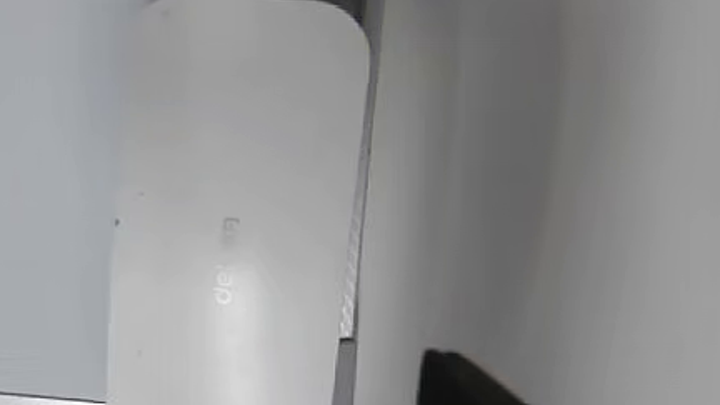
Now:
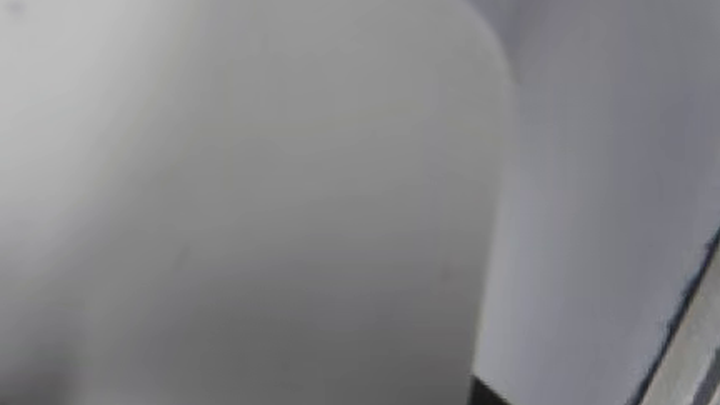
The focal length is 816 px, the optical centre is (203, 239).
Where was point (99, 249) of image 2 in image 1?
out of view
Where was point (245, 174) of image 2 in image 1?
out of view
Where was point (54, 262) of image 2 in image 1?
out of view
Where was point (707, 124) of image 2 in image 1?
out of view
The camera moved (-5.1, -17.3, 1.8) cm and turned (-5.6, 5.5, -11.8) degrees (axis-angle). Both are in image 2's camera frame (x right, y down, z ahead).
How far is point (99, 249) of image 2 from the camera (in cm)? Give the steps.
Match in image 1: out of view, so can't triangulate
Depth ≈ 9.8 cm
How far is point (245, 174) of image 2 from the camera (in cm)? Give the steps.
Match in image 1: out of view, so can't triangulate
Depth ≈ 9.6 cm
